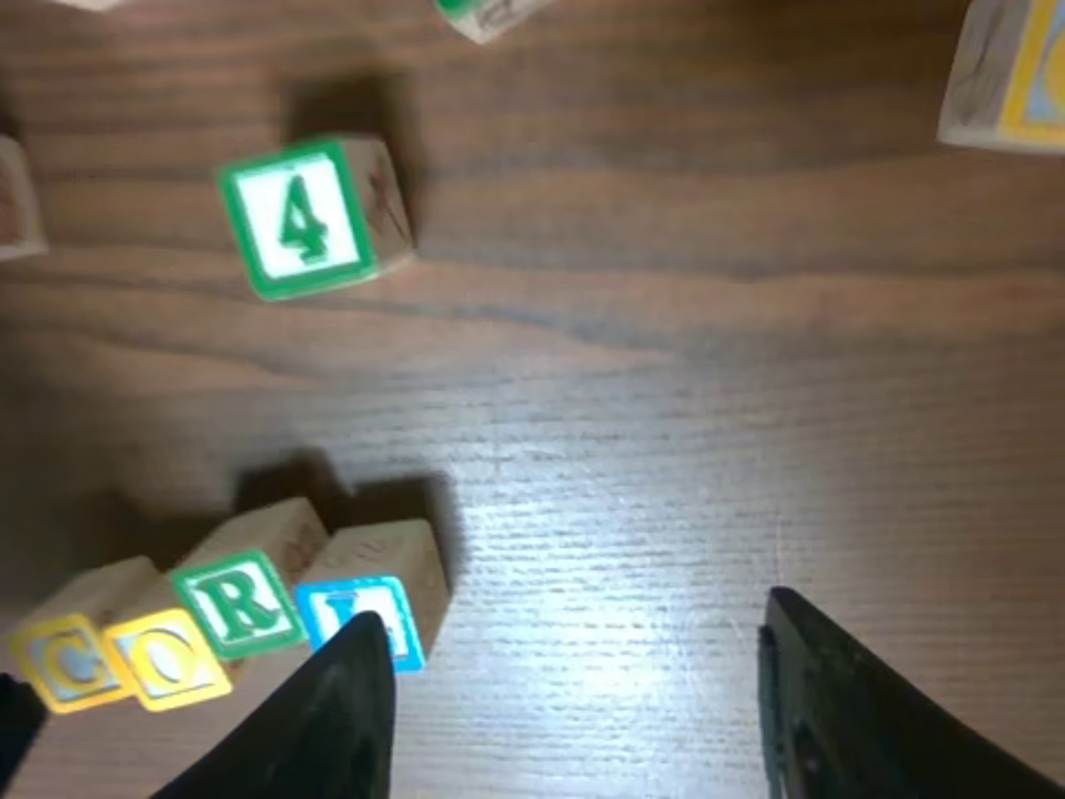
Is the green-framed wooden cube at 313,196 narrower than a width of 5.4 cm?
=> Yes
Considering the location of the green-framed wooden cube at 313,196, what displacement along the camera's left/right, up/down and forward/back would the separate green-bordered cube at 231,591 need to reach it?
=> Right 3.4 cm, up 9.5 cm, back 3.6 cm
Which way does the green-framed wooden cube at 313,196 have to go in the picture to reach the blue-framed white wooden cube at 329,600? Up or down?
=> Down
